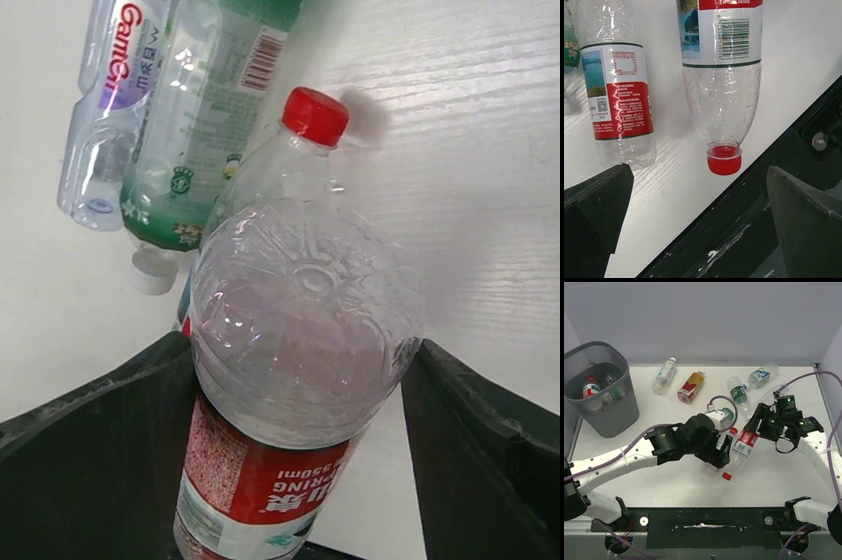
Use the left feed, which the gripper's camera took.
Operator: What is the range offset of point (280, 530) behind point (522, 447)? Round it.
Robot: 10 centimeters.
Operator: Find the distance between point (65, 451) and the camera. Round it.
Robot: 7 centimeters.
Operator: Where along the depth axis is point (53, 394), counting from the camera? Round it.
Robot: 52 centimeters.
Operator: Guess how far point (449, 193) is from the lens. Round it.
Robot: 26 centimeters.
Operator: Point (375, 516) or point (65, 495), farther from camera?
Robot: Point (375, 516).
